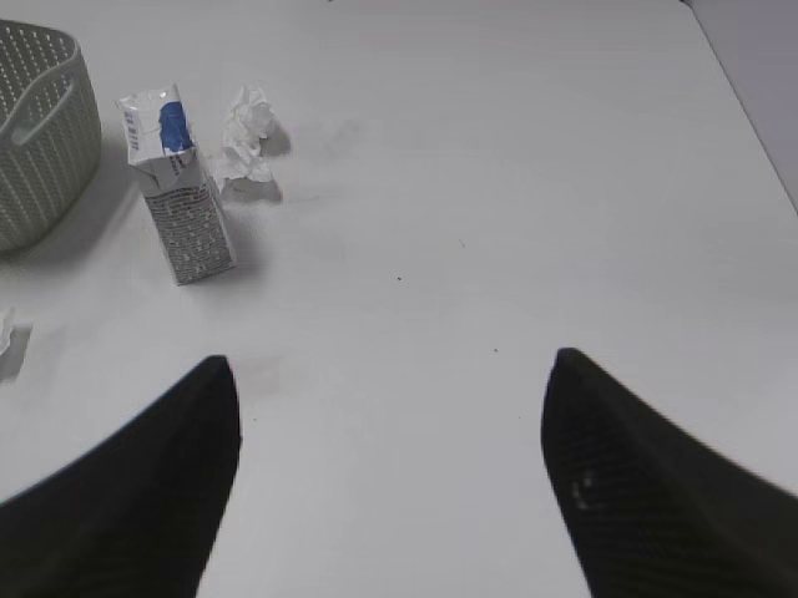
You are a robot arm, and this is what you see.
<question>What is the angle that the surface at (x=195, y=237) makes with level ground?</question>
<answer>Around 90°</answer>
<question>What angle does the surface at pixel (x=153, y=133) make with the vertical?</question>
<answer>Around 80°</answer>
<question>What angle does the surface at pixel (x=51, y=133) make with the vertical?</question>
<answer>Around 5°</answer>
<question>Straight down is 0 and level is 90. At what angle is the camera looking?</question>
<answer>Around 36°</answer>
